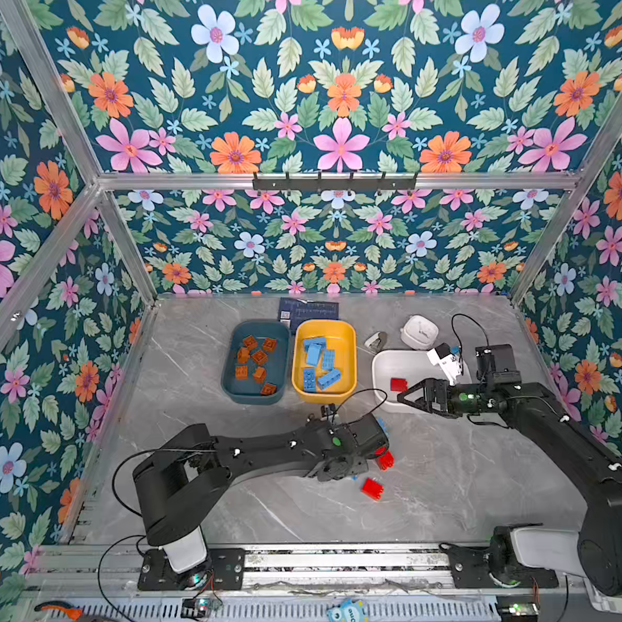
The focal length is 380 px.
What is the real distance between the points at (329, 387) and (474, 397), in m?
0.384
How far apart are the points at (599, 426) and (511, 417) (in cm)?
48.9
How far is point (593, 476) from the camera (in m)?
0.463
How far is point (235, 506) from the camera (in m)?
0.837
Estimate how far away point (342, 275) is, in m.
1.205
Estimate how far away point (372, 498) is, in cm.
83.7
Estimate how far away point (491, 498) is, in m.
0.840
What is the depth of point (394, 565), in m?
0.765
